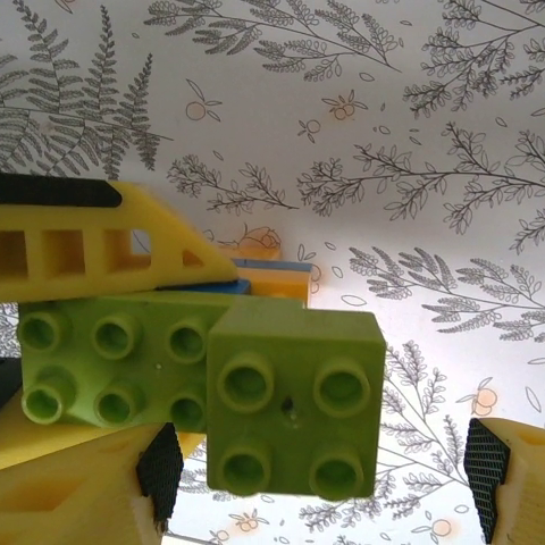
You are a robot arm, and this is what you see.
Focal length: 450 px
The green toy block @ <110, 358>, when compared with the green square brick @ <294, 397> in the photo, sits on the left.
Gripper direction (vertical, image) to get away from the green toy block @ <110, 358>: down.
